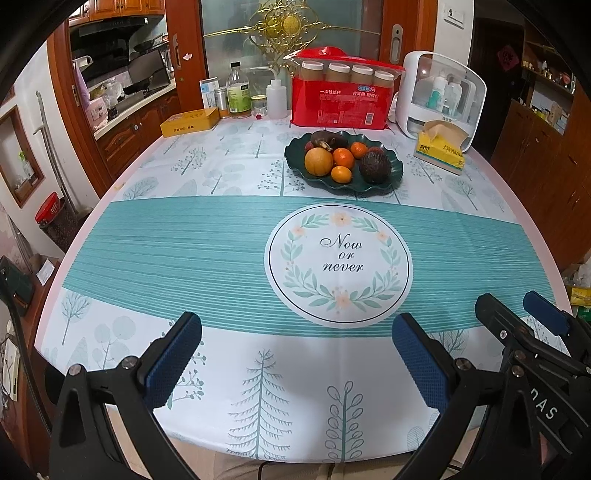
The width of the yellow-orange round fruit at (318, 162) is 5.0 cm.
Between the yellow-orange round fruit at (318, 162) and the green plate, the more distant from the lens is the green plate.
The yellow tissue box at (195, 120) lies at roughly 56.4 cm from the camera.
